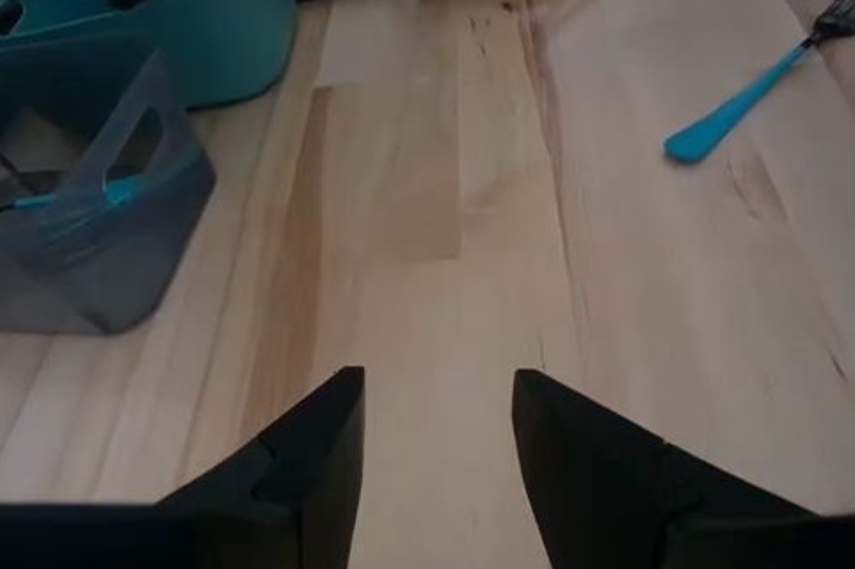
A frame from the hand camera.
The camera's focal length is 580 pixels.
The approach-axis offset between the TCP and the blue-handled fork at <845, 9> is 9.4 inches.
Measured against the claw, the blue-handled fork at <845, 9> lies right.
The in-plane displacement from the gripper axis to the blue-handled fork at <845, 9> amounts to 8.9 inches to the right and 3.8 inches up.
